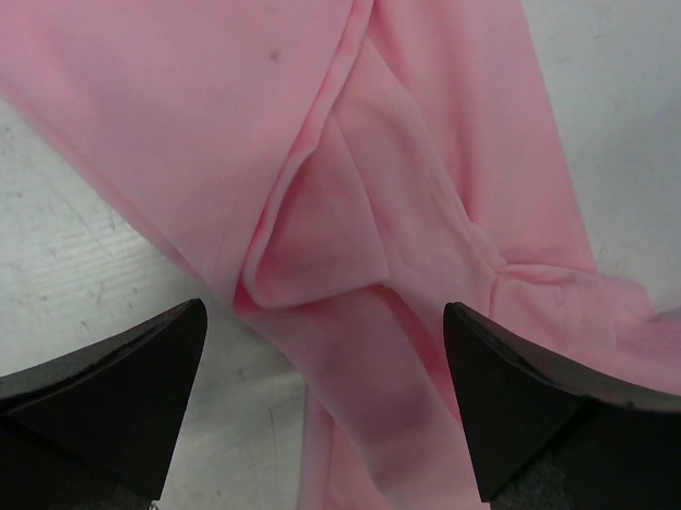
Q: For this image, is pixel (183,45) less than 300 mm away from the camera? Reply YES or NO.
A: YES
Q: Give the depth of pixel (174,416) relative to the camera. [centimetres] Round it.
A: Roughly 12 cm from the viewpoint.
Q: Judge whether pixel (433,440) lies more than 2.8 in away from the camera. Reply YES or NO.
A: YES
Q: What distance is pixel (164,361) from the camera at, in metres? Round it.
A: The camera is 0.11 m from pixel (164,361).
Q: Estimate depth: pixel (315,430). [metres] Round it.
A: It's 0.18 m away.
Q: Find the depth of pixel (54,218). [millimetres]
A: 158 mm or so.
